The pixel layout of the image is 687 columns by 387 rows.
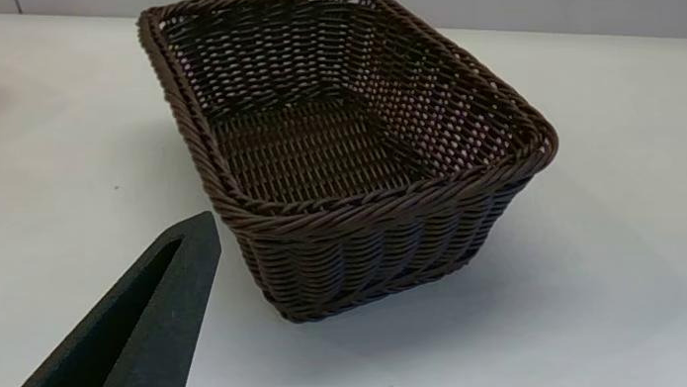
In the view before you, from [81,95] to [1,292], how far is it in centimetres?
30.5

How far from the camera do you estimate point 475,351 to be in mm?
421

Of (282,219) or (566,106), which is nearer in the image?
(282,219)

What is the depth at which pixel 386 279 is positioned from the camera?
443 millimetres

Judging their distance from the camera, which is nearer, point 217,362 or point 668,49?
point 217,362

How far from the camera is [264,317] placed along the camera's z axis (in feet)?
1.454

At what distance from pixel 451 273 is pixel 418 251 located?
2.00 inches

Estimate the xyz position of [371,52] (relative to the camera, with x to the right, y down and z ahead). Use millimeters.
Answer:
(28, -137, 650)

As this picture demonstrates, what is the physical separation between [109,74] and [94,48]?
0.088 m

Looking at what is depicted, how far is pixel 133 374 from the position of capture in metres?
0.090

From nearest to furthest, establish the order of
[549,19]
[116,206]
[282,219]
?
1. [282,219]
2. [116,206]
3. [549,19]

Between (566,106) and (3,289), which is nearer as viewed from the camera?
(3,289)

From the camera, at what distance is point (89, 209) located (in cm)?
54.2

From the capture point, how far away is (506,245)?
0.510 m

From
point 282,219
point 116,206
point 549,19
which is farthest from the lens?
point 549,19

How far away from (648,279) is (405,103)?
259mm

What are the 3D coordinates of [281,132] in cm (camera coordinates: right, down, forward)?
(-5.9, -5.7, 62.6)

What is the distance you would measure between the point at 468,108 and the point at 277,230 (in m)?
0.227

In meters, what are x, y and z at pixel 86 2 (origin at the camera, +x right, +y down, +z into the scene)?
(-0.336, -0.250, 0.852)

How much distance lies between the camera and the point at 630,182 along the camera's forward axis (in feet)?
1.929

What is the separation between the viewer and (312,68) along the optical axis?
2.199 feet

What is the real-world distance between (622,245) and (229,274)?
31.4 cm

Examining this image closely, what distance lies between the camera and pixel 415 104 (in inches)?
22.92
